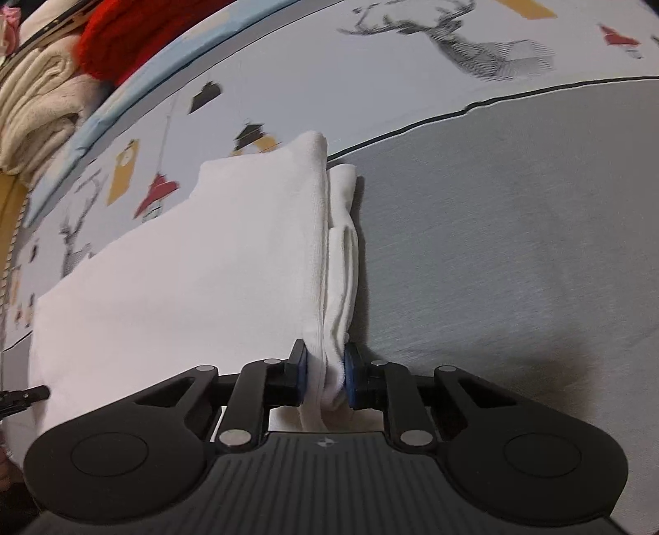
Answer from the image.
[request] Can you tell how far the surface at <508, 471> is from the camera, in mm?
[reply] approximately 43 mm
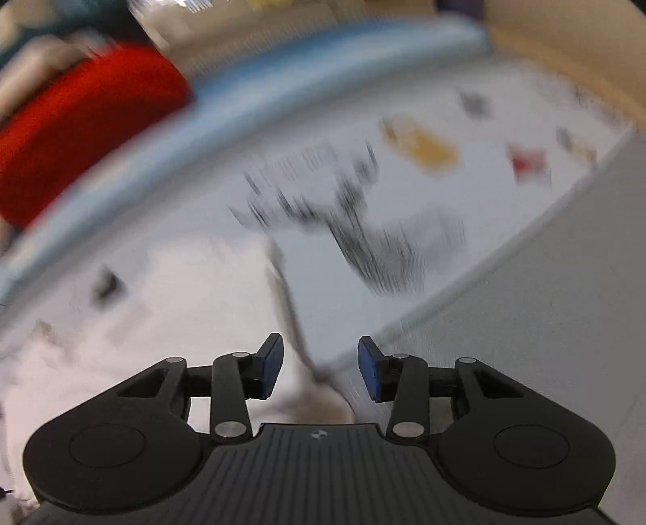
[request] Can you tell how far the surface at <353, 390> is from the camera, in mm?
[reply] approximately 208 mm
